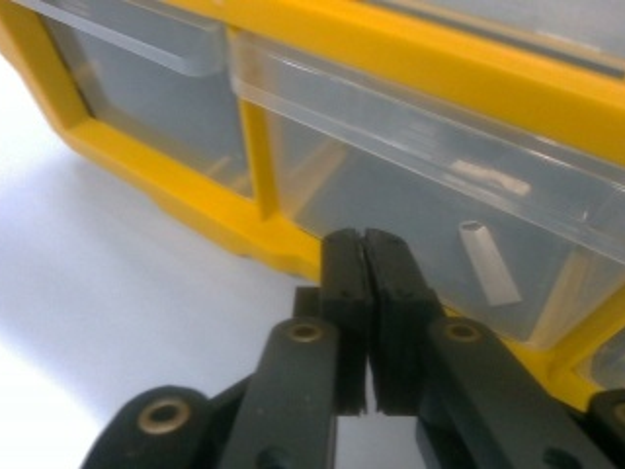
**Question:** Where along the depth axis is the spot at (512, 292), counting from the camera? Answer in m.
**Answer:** 0.128 m

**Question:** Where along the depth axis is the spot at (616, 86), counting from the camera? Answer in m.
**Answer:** 0.074 m

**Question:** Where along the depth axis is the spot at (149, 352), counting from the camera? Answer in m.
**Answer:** 0.171 m

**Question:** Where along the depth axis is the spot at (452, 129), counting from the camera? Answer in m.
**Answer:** 0.096 m

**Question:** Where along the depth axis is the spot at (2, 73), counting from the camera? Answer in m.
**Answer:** 0.292 m

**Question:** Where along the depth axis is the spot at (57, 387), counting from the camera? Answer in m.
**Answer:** 0.163 m

